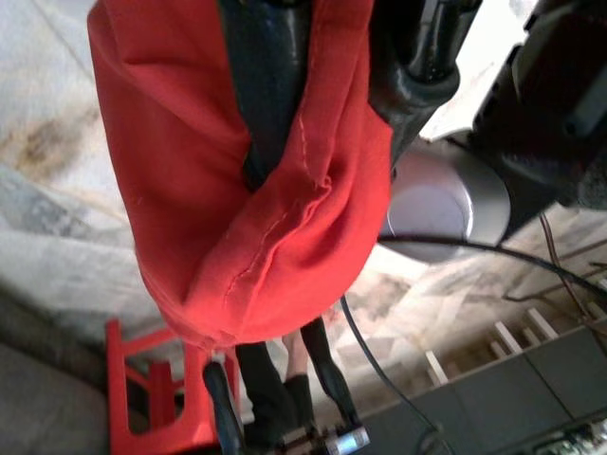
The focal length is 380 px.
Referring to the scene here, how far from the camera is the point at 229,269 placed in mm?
73

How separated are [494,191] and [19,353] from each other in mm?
1056

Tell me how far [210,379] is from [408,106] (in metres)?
0.236

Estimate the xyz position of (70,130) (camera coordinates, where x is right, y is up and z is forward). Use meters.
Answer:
(-0.504, 0.209, 0.793)

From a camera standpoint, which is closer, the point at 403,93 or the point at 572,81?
the point at 403,93

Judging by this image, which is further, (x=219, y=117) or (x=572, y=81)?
(x=572, y=81)

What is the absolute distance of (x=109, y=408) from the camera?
3.379ft

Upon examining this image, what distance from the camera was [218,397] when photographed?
24.7 cm

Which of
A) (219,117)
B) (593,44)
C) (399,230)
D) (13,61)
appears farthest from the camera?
(13,61)

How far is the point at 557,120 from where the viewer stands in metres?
0.187

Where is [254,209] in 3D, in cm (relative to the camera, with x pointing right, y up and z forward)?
(-0.9, 0.3, 6.4)

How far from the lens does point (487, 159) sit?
24.3cm

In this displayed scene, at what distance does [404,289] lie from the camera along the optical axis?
1.496 meters

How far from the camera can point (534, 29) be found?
199 mm

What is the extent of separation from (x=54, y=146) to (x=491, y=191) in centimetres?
88.8

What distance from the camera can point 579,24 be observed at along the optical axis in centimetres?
17.4

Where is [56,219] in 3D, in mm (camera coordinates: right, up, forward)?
(-609, 20, 905)

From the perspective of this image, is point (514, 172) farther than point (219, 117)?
Yes

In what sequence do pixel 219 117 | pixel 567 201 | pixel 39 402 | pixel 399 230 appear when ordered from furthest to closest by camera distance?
pixel 39 402, pixel 399 230, pixel 567 201, pixel 219 117

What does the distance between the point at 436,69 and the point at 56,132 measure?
0.931 meters

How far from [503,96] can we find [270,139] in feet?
0.686

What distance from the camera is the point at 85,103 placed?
30.27 inches

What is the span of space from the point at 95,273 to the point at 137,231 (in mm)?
1074
